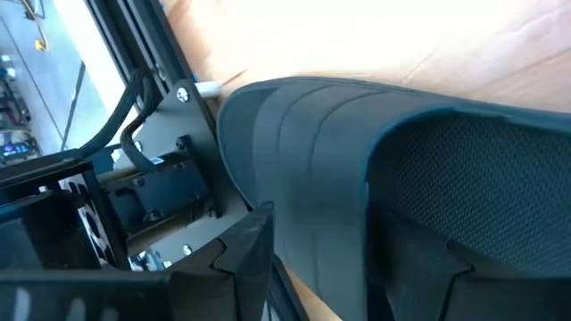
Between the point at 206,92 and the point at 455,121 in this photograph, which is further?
the point at 206,92

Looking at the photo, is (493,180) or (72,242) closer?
(493,180)

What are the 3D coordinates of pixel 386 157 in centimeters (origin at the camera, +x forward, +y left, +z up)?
(11.4, -3.9, 0.2)

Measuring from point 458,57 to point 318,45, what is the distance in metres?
0.057

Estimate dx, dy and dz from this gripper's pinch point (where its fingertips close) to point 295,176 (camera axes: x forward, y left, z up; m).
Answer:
(0.004, 0.007, 0.014)

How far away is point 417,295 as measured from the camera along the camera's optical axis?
0.069m

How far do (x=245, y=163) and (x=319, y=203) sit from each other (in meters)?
0.069

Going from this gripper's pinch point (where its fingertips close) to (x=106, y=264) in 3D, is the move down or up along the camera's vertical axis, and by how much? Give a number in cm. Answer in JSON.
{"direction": "down", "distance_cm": 3.7}

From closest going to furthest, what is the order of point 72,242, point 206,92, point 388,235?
1. point 388,235
2. point 72,242
3. point 206,92

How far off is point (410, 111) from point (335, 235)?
0.156 ft

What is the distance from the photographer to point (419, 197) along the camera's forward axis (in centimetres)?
11.0

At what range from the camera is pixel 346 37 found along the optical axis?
4.70 inches

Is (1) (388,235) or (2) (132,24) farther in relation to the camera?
(2) (132,24)

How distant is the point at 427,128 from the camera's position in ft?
0.332

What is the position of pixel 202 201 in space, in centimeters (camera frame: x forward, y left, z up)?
(19.7, 5.8, -2.6)

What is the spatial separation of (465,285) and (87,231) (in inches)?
6.47

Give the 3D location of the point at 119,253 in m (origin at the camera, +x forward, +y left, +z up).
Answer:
(0.162, 0.096, -0.051)

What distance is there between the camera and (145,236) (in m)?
0.174

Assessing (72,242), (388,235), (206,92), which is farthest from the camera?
(206,92)

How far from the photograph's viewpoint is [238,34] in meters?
0.156

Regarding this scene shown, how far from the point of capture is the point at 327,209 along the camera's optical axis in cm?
10.0

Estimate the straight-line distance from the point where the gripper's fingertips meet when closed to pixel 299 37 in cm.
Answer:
8.1

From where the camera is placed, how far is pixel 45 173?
13.5cm

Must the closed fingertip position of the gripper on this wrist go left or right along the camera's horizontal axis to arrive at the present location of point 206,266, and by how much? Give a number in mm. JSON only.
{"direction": "left", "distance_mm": 27}

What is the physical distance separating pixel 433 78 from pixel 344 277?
0.256 feet

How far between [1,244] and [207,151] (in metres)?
0.103

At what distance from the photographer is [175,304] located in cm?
4.2
